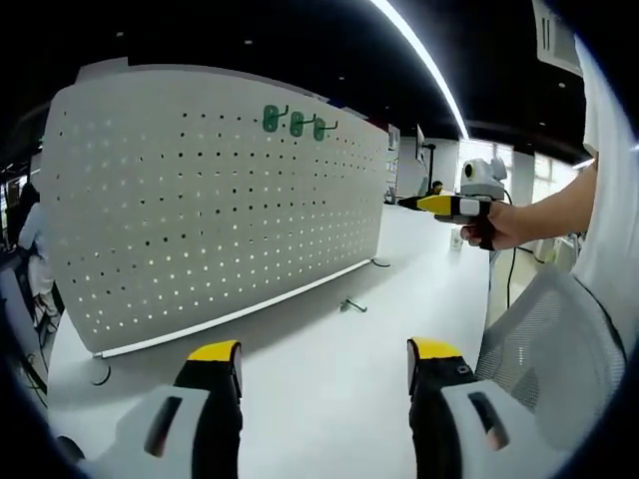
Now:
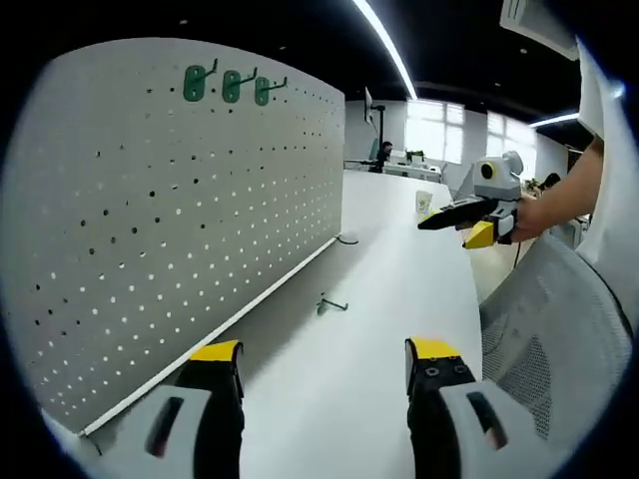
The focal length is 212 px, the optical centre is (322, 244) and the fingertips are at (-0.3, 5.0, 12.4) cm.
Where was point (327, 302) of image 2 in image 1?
[350, 303]
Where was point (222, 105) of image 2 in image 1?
[289, 137]
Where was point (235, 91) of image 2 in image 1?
[299, 128]
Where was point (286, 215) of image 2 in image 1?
[320, 231]
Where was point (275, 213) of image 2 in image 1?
[311, 227]
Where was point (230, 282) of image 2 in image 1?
[263, 274]
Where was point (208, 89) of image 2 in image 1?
[280, 124]
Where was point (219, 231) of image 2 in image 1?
[265, 232]
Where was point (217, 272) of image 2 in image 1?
[255, 263]
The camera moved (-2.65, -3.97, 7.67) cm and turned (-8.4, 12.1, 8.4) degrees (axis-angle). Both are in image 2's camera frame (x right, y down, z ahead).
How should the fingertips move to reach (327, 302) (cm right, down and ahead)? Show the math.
In image 1: (350, 303)
Lens distortion: small
Without the rotation = (350, 303) rotated by (8.4, -12.1, -8.4) degrees = (311, 269)
Parallax in y = 269 − 302 = -33 px
Pixels from centre = 269 − 244 = 25 px
Depth = (focal length × move down − pixels from centre × move ahead) ÷ parallax = (212 × (-3.97) − 25 × 7.67) ÷ (-33) = (-841.64 − 191.75) ÷ (-33) = -1033.39 ÷ (-33) = 31.3 cm
Right of the camera ≈ 0.7 cm
Down from the camera ≈ 8.9 cm
Offset = (right, down, depth) − fingertips = (0.7, 8.9, 31.3) − (-0.3, 5.0, 12.4) = (1.0, 3.9, 18.9) cm
Between the fingers? no
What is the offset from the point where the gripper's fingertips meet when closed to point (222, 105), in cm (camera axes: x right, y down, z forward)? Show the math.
In image 1: (289, 137)
Lens distortion: too large to triangulate
Estimated depth ≈ 18.0 cm
Right of the camera ≈ -11.3 cm
Down from the camera ≈ -15.6 cm
Offset = (right, down, depth) − fingertips = (-11.3, -15.6, 18.0) − (-0.3, 5.0, 12.4) = (-11.0, -20.6, 5.6) cm
Between the fingers? no
